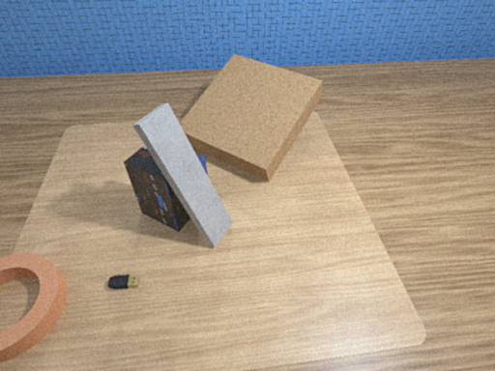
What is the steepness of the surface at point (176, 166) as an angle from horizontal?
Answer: ~64 deg
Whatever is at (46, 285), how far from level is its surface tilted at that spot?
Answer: ~0 deg
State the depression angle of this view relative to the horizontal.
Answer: ~47 deg
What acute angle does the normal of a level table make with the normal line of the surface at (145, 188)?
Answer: ~90 deg
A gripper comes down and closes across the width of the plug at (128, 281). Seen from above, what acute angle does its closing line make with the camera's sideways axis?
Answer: ~86 deg
